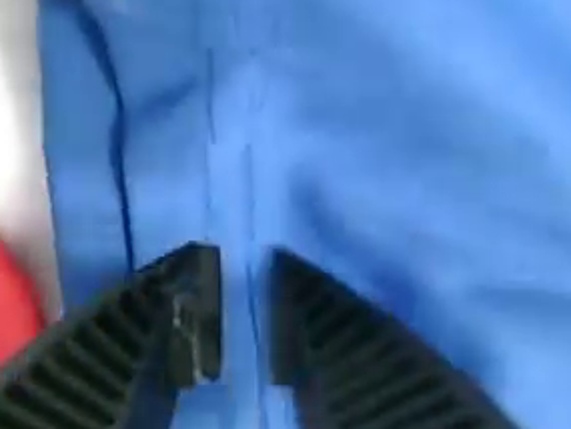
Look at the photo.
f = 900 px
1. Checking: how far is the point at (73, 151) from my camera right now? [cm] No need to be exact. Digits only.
14
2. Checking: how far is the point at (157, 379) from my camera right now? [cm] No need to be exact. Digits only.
11
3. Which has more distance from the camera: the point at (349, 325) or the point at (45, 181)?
point at (45, 181)
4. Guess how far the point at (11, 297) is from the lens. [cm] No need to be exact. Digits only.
15
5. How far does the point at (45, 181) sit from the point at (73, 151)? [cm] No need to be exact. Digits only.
2
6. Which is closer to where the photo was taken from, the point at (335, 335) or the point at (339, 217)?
point at (335, 335)
